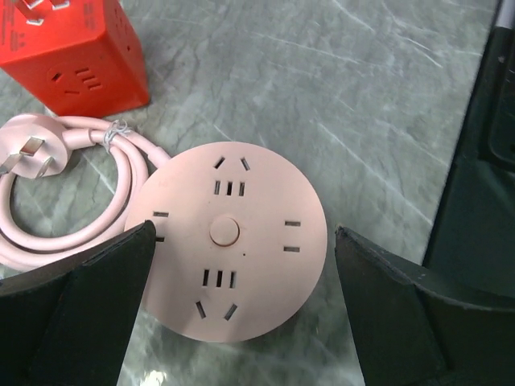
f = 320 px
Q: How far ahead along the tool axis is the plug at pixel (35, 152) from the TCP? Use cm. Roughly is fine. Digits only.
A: 5
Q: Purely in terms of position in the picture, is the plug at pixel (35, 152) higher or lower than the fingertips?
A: higher
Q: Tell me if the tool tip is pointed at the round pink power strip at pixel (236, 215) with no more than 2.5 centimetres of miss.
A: yes
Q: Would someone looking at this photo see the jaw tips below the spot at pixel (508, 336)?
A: no
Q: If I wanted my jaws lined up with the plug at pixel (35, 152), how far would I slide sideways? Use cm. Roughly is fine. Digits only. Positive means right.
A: -12
